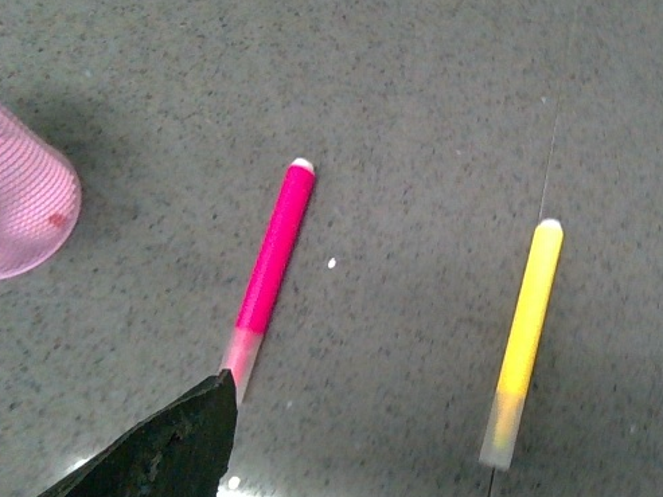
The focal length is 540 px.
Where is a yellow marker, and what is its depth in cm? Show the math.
Pixel: (498, 447)
Edges: (493, 465), (553, 219)
Size in pixels = sqrt((553 - 493)**2 + (465 - 219)**2) = 253 px
Real size ~ 13.2 cm
Distance = focal length * real size / size in pixels = 540 * 13.2 / 253 = 28.2 cm
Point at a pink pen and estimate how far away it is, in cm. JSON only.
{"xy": [268, 273], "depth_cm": 26.7}
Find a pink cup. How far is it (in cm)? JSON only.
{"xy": [28, 183], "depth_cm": 24.3}
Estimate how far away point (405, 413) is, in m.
0.265
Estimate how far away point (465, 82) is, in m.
0.323
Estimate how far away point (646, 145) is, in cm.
32.1
